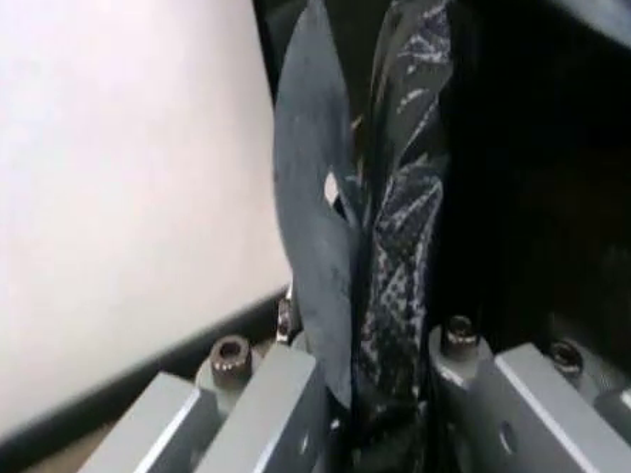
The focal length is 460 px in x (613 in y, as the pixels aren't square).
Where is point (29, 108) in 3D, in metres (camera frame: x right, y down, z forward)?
(-0.200, -0.067, 0.320)

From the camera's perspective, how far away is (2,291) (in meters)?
0.382

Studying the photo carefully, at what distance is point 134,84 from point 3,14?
0.085 m

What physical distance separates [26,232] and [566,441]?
40.0cm

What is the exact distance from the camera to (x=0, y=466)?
48.5 centimetres

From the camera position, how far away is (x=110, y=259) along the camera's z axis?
1.353 ft

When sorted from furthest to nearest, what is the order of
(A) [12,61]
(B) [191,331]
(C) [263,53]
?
(B) [191,331]
(C) [263,53]
(A) [12,61]

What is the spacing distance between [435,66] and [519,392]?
0.195 ft

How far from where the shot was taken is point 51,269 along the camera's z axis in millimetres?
392

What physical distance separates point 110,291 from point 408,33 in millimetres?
392

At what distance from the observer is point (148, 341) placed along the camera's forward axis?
49.0cm

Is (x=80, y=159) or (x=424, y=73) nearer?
(x=424, y=73)

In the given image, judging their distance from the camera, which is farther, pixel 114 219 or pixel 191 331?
pixel 191 331

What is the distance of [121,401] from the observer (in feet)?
1.691

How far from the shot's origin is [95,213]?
384 millimetres

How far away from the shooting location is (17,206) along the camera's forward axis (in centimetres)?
35.2

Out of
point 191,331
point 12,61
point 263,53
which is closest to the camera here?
point 12,61

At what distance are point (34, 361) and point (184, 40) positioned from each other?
273 mm

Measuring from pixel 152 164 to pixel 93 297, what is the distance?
119 millimetres

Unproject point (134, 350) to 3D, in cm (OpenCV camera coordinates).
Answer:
(-19.0, 8.9, 48.6)

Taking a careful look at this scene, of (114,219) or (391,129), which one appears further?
(114,219)

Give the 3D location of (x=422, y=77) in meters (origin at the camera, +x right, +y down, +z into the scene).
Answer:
(0.025, -0.028, 0.108)

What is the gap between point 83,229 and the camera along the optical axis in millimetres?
386
